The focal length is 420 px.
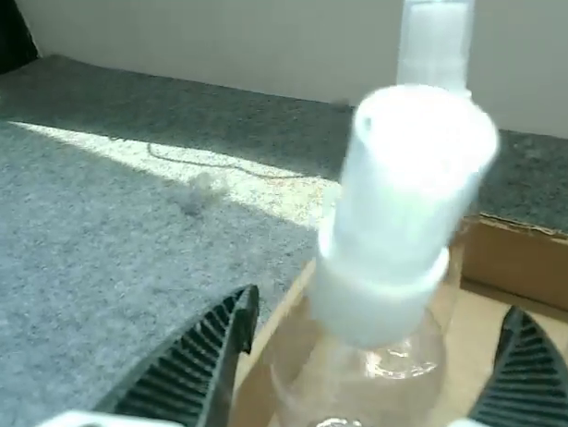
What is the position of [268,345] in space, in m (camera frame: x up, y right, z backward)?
(-0.048, -0.006, -0.153)

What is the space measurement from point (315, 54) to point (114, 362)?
0.948ft

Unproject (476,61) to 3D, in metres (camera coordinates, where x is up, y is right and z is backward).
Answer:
(0.111, 0.140, -0.302)

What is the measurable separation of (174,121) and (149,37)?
5.32 inches

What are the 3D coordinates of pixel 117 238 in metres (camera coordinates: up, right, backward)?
(-0.016, -0.106, -0.271)

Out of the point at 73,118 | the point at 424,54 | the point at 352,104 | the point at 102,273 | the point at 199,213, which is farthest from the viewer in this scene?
the point at 73,118

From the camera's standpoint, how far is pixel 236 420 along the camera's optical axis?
143mm

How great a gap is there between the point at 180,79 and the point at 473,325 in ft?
1.300

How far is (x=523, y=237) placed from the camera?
0.605 ft

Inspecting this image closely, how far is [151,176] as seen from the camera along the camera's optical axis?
1.059ft

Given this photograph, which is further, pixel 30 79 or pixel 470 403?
pixel 30 79

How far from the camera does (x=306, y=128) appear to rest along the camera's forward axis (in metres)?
0.355

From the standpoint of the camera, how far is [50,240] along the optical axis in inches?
10.90

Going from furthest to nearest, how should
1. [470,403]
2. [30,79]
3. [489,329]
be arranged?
1. [30,79]
2. [489,329]
3. [470,403]

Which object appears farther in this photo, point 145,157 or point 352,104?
point 352,104

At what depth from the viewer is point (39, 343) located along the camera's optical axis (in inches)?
8.44

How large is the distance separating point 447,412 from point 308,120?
26.1 cm

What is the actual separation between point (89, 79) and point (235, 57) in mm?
197

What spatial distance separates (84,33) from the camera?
512 mm

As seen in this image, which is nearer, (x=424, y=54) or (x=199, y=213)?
(x=424, y=54)

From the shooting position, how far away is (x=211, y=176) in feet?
1.008

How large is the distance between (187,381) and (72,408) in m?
0.131

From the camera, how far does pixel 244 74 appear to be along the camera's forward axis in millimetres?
420
